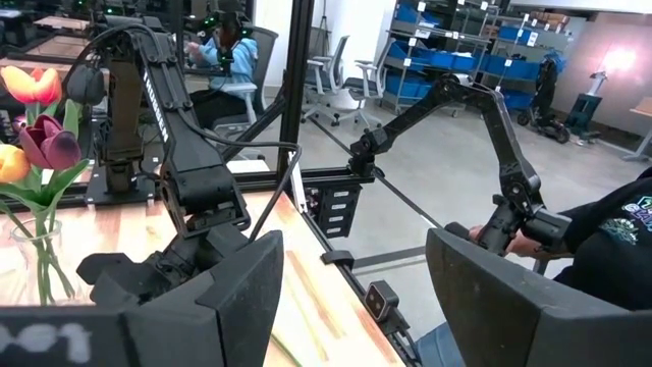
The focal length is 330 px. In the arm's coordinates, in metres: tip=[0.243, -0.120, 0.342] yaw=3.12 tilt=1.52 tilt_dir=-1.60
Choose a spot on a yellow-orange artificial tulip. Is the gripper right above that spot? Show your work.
Yellow-orange artificial tulip: at (16, 161)
Spot straight below the gripper: below the image
Error right in the image ~ -0.247 m
Error up in the image ~ 0.150 m
Image right, in the arm's axes = (cos(yaw), sin(yaw)) = (cos(3.12), sin(3.12)) = (-1.000, 0.022)
Image up, in the arm's axes = (-sin(yaw), cos(yaw)) = (-0.022, -1.000)
Move = error right * image right + error up * image up = -0.247 * (-1.000, 0.022) + 0.150 * (-0.022, -1.000) = (0.244, -0.155) m
New position = tip + move = (0.243, -0.120) + (0.244, -0.155) = (0.487, -0.275) m
Length of the move = sqrt(0.244**2 + (-0.155)**2) = 0.289 m
Lined up (within 0.02 m)? 0.289 >= 0.02, so no
